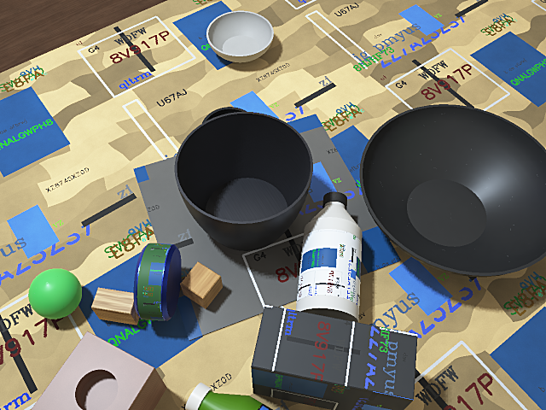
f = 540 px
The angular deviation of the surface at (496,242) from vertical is 54°.
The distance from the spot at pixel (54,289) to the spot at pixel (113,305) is 6.5 centimeters.
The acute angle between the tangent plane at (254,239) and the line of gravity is 11°.
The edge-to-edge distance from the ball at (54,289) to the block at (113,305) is 2.0 centimeters.
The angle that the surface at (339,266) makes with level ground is 12°.
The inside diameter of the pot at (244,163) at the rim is 15.2 centimeters.
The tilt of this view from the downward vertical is 32°.
